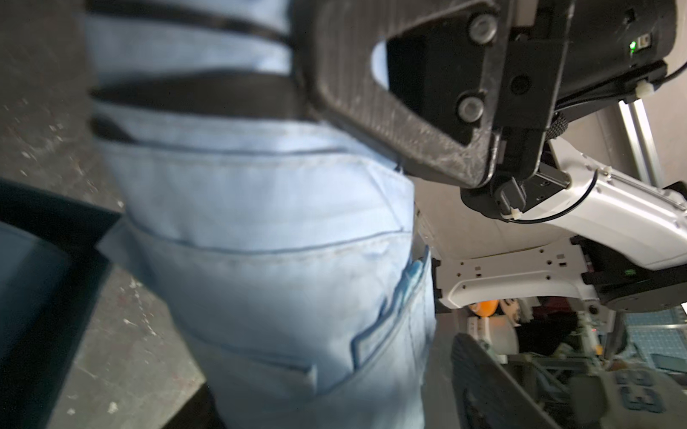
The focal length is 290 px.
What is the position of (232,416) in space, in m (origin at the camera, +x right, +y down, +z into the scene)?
(-0.021, 0.036, 0.058)

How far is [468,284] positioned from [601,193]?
222 millimetres

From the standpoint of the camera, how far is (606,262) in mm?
323

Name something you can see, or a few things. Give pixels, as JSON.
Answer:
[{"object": "light blue umbrella", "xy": [267, 233]}]

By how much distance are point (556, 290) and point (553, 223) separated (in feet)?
0.568

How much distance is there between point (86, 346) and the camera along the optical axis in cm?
26.5

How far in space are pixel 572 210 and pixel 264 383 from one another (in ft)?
0.917

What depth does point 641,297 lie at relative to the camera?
293mm

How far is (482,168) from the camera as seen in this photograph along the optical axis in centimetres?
9.3

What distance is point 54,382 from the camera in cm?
10.2

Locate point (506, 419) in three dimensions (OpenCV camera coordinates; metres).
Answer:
(0.036, 0.042, 0.064)

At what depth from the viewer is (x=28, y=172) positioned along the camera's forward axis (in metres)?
0.259

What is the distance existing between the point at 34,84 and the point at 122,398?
0.282 meters

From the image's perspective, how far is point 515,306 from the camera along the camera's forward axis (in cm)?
91.4

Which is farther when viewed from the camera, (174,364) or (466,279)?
(466,279)

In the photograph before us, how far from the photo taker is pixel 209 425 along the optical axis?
0.223 feet

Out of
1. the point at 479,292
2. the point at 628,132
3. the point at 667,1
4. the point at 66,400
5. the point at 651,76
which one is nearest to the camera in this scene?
the point at 667,1

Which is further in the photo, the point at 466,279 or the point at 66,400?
the point at 466,279
